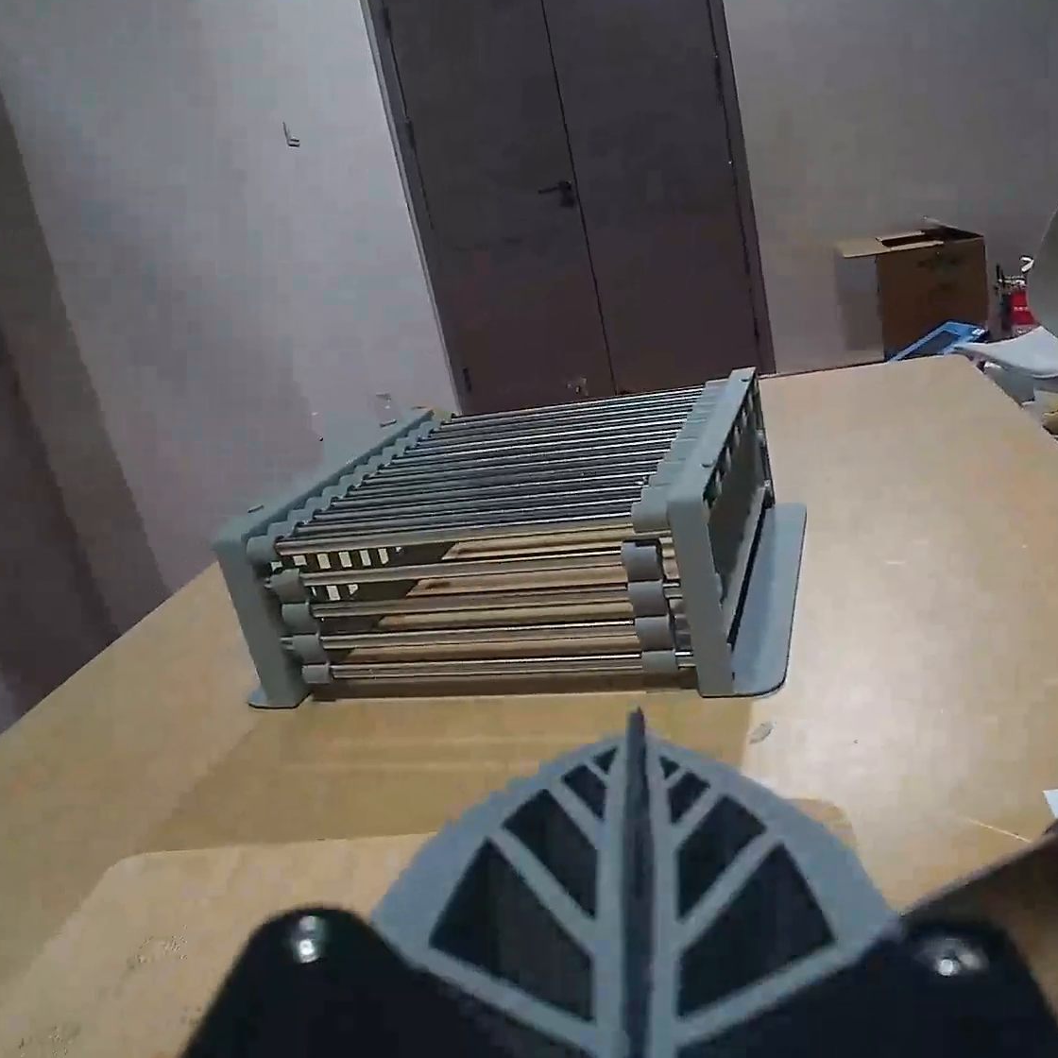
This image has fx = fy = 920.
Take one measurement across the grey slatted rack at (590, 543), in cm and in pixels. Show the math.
Real span ≈ 30.8 cm
Opposite edges: (232, 598), (803, 524)
Span in the image = √((803 − 232)² + (598 − 524)²) = 576 px
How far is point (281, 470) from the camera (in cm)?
247.5
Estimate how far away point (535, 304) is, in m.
4.33
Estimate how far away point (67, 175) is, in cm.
179.2
